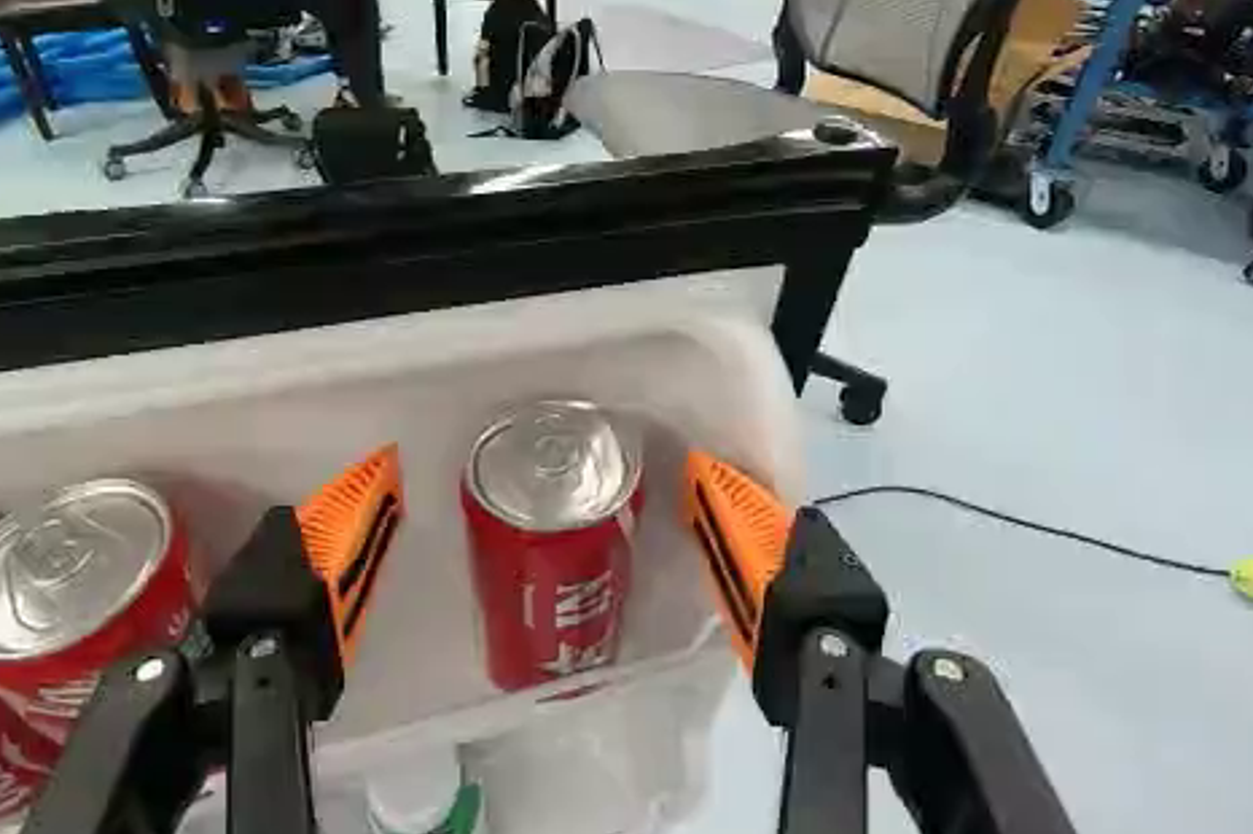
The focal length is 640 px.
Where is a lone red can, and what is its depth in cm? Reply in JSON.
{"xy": [552, 603], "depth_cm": 19.7}
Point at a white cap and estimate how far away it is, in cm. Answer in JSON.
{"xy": [426, 797], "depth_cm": 27.4}
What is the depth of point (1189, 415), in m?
1.274
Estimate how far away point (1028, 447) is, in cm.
121.4
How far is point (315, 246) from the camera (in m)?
0.168
